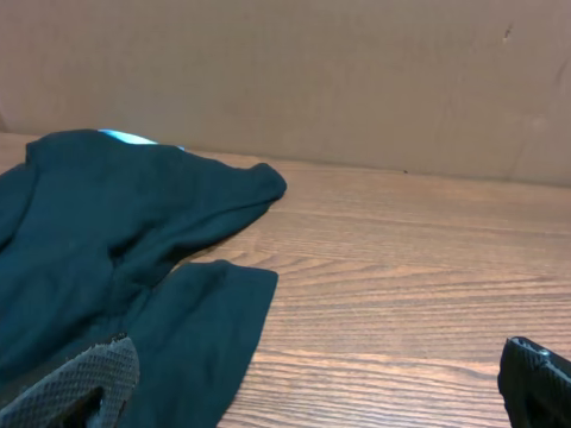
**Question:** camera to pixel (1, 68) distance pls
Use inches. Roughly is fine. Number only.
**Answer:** 23

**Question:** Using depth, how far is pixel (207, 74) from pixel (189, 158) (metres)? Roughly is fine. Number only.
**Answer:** 0.13

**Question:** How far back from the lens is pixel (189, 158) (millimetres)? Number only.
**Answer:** 526

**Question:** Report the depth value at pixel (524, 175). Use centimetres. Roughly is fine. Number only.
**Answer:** 61

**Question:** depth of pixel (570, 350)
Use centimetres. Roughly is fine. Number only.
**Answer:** 31

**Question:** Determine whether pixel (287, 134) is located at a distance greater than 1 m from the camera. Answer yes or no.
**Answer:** No.

